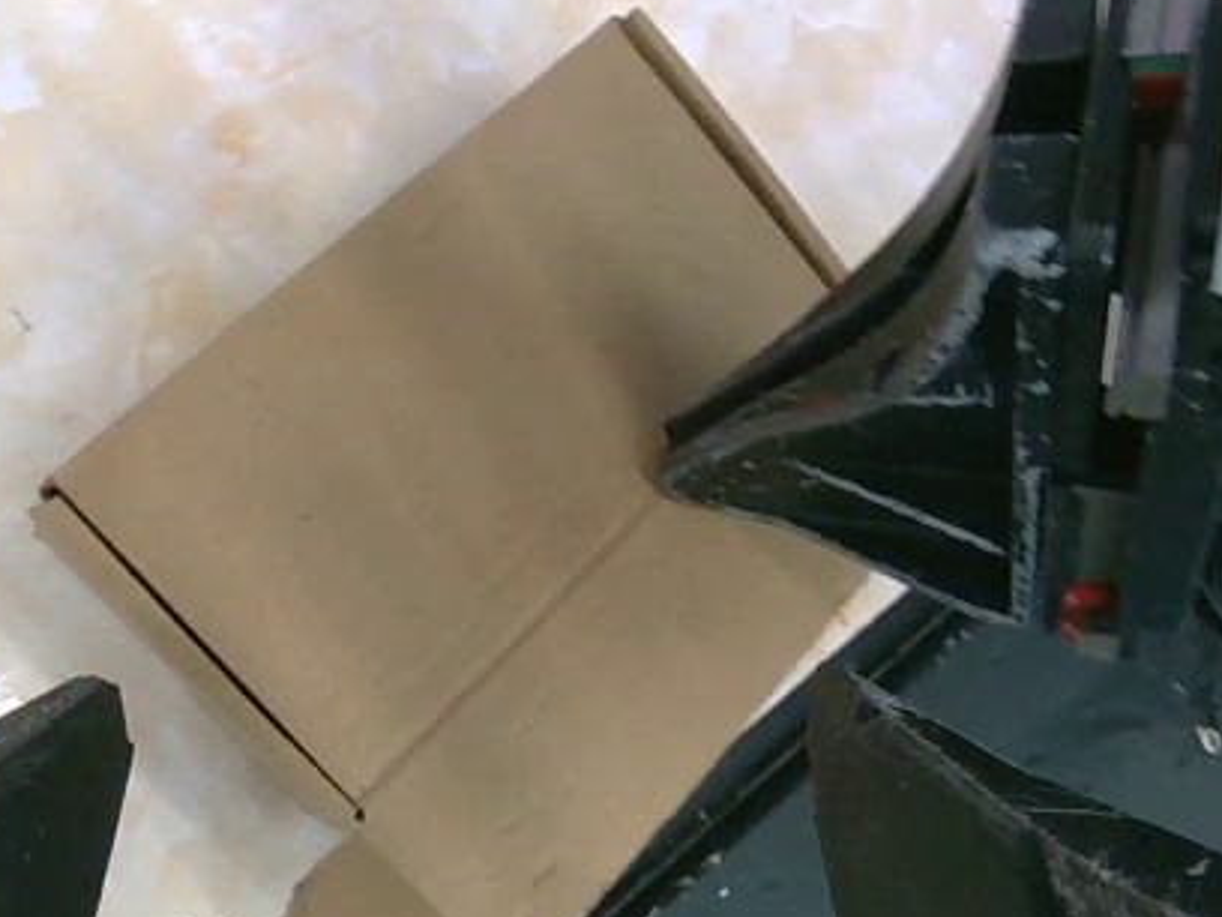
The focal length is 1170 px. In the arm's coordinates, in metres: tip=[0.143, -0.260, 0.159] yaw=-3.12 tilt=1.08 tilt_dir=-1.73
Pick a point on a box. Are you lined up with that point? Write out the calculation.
Box: at (387, 522)
Spot straight below the gripper: (323, 729)
Offset right in the picture ≈ 0.012 m
Offset up in the picture ≈ 0.043 m
Picture right, in the arm's axes = (cos(yaw), sin(yaw)) = (cos(-3.12), sin(-3.12)) = (-1.000, -0.022)
Picture up, in the arm's axes = (-sin(yaw), cos(yaw)) = (0.022, -1.000)
Move = offset right × picture right + offset up × picture up = 0.012 × (-1.000, -0.022) + 0.043 × (0.022, -1.000) = (-0.011, -0.043) m
New position = tip + move = (0.143, -0.260) + (-0.011, -0.043) = (0.132, -0.303) m
Length of the move = √((-0.011)² + (-0.043)²) = 0.044 m
Lined up (within 0.02 m)? 0.044 ≥ 0.02, so no
